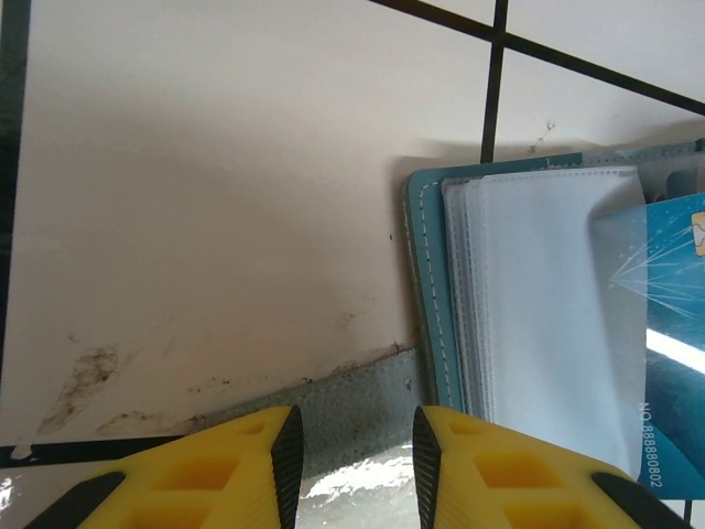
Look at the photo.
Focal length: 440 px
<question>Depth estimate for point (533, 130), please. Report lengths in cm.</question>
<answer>11.6cm</answer>
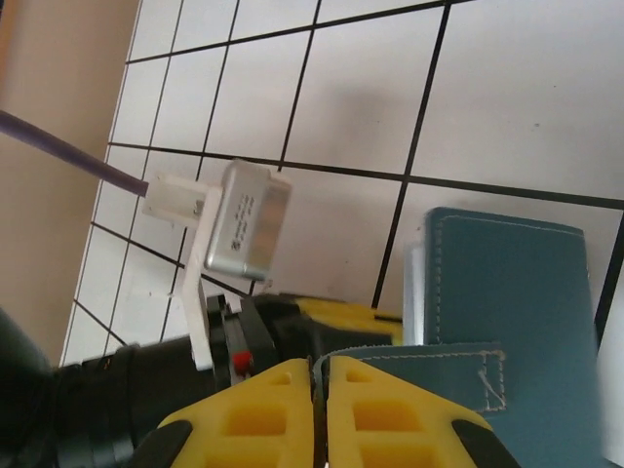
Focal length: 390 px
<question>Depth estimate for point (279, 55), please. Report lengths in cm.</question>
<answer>29.3cm</answer>
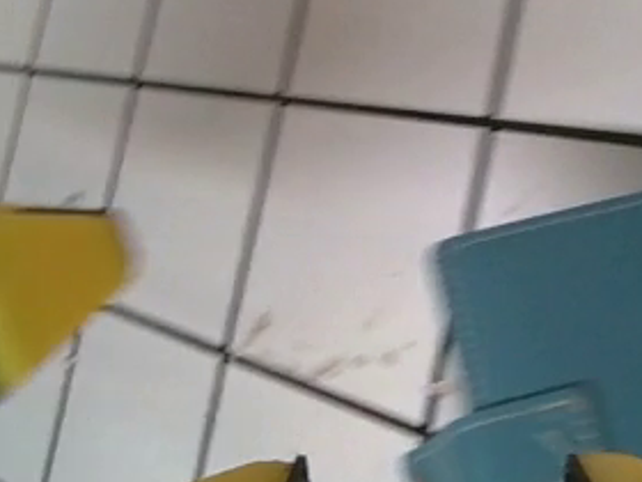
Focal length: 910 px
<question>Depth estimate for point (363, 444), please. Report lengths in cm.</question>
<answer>30.6cm</answer>
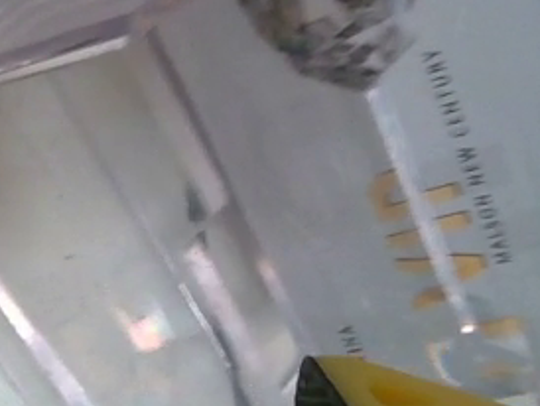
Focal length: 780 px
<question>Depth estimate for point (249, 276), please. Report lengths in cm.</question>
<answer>16.0cm</answer>
